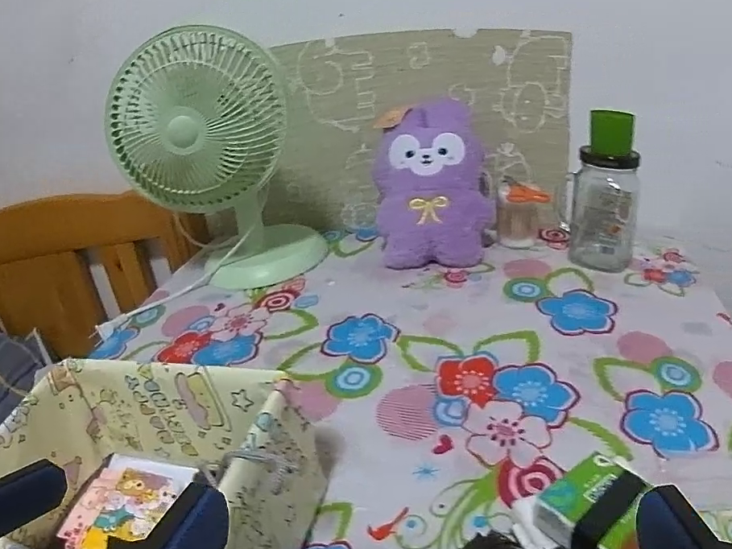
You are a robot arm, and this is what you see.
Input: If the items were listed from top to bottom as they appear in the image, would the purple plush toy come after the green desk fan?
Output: Yes
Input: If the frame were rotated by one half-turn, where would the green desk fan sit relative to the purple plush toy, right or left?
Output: Right
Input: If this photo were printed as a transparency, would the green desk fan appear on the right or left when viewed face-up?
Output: Left
